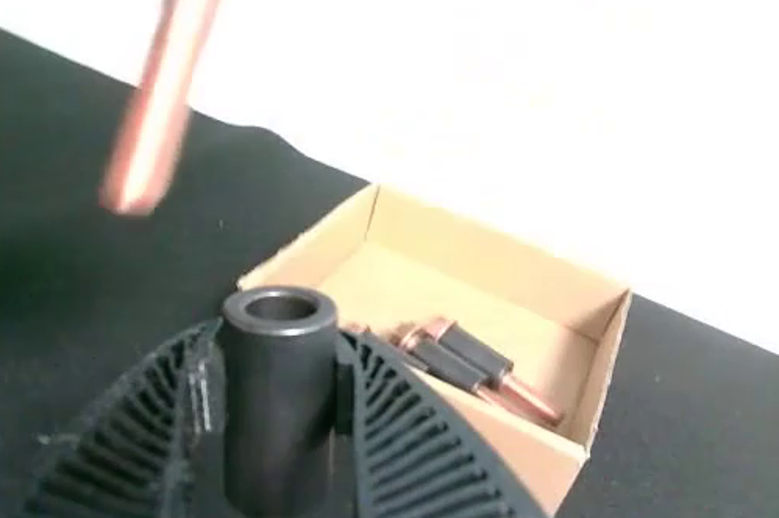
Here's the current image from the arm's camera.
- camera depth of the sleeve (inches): 5
